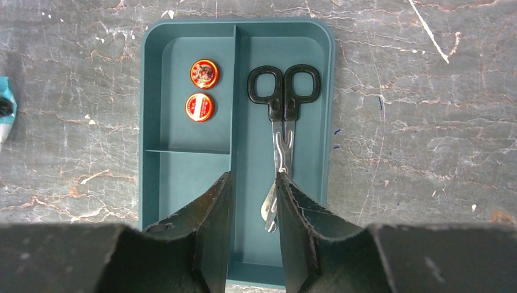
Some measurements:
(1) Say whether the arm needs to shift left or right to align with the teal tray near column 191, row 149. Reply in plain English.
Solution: Left, as far as I can tell.
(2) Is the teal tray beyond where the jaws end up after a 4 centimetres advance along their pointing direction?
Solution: Yes
